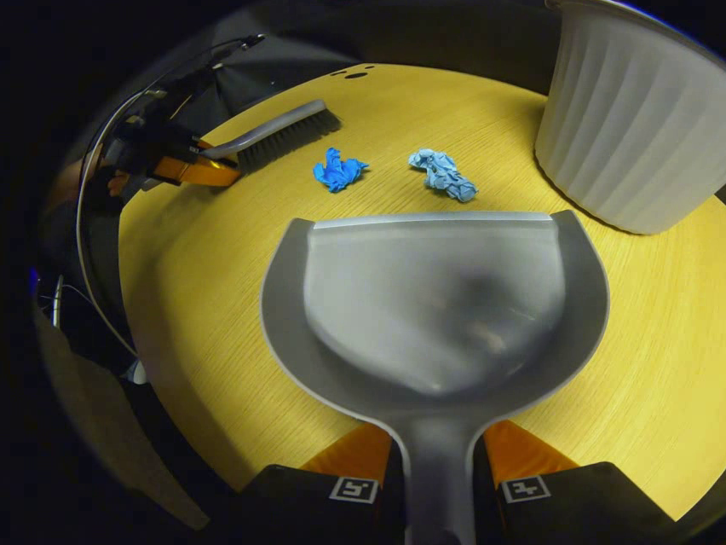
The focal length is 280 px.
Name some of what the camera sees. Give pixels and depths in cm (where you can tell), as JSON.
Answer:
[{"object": "desktop", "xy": [654, 362], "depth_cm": 9.6}, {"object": "dustpan", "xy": [433, 311], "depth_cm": 16.0}, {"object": "ribbed bin", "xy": [637, 132]}]

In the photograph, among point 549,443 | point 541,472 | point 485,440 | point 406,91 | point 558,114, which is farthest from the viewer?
point 406,91

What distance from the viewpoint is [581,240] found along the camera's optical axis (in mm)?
129

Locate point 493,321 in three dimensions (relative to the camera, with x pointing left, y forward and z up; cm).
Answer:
(-7.7, 14.5, -3.3)

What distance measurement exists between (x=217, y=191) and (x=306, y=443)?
1.123 feet

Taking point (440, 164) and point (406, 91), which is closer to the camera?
point (440, 164)

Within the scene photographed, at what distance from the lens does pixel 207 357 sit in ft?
0.66

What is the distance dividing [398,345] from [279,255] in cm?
10.2

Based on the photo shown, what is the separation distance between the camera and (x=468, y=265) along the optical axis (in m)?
0.17

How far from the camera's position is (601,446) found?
0.280ft

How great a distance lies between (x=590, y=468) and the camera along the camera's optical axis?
1.54 inches

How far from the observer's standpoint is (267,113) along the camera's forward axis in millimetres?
451

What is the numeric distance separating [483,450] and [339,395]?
7.6 cm

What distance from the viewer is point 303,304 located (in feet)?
0.60

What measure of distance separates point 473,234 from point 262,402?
0.21 m

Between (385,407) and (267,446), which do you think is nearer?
(385,407)

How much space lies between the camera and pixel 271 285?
166 mm

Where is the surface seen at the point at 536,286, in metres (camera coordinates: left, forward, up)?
(-0.108, 0.145, -0.008)
